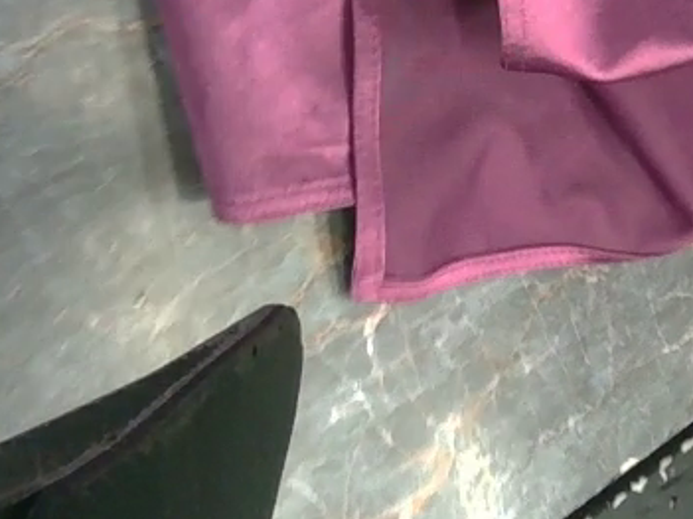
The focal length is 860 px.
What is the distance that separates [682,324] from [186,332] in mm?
204

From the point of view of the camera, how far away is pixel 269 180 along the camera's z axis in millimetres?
209

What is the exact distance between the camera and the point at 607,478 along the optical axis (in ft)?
1.056

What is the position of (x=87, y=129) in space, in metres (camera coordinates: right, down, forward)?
(-0.053, -0.028, 0.194)

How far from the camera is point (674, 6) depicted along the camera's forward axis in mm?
210

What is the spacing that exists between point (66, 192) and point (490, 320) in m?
0.132

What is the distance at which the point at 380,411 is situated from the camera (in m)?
0.254

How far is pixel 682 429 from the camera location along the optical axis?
0.347 metres

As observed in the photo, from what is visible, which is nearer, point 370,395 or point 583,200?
point 370,395

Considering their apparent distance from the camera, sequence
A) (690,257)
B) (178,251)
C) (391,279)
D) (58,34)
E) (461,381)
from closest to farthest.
(58,34), (178,251), (391,279), (461,381), (690,257)

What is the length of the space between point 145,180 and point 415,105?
0.075 m

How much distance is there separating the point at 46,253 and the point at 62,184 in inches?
0.59

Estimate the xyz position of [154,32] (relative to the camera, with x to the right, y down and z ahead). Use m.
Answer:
(-0.041, -0.050, 0.196)

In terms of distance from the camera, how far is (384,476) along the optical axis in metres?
0.260

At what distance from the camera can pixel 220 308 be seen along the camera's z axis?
22.0cm

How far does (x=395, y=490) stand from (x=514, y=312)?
2.60 inches

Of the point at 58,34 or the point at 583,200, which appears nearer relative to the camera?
the point at 58,34

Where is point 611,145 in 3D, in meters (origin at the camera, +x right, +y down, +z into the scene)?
(0.089, -0.039, 0.276)

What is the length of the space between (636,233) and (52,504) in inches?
9.26

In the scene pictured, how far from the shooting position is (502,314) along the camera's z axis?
10.70 inches

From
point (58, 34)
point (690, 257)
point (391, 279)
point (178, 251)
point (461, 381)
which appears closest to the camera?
point (58, 34)

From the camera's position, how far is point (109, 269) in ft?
0.668

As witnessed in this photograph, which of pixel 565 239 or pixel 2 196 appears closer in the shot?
pixel 2 196
